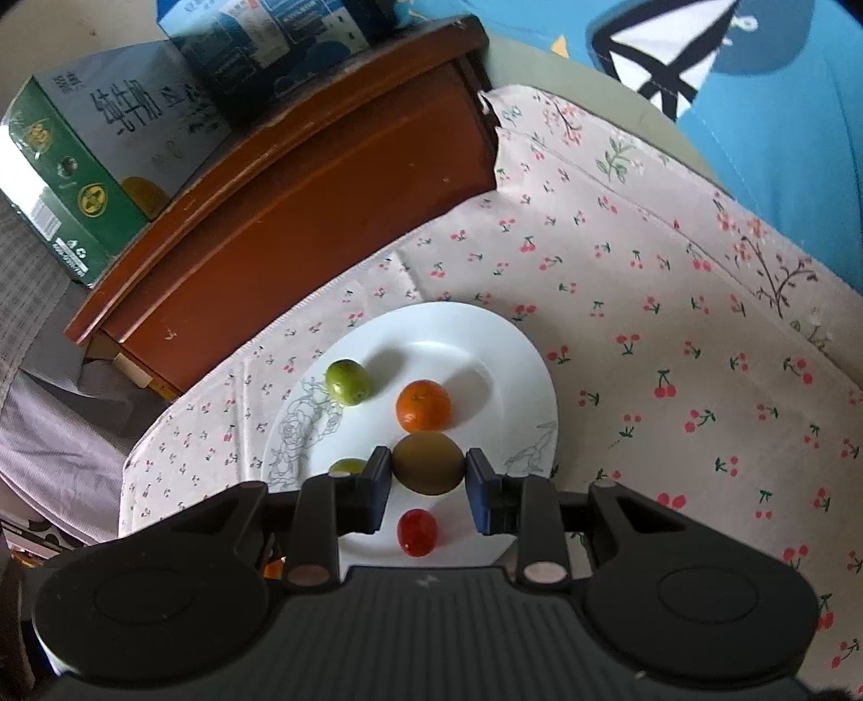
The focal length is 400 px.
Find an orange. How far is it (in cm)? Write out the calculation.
Location: (424, 407)
Edge pixels: (396, 407), (450, 403)
Size in the image = √((450 - 396)² + (407 - 403)²) = 54 px
Physical size ≈ 3.1 cm
Distance from the camera = focal length × physical size / size in the image = 400 × 3.1 / 54 = 23.0 cm
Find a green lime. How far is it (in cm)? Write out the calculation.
Location: (349, 383)
Edge pixels: (337, 361), (358, 404)
Size in the image = √((358 - 337)² + (404 - 361)²) = 48 px
Physical size ≈ 3.2 cm
Distance from the camera = focal length × physical size / size in the image = 400 × 3.2 / 48 = 26.7 cm
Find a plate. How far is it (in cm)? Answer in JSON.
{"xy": [492, 373], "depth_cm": 24.2}
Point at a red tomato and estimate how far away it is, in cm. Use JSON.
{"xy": [418, 527], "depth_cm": 18.8}
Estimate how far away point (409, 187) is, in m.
0.34
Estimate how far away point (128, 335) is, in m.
0.34
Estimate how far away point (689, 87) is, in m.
0.11
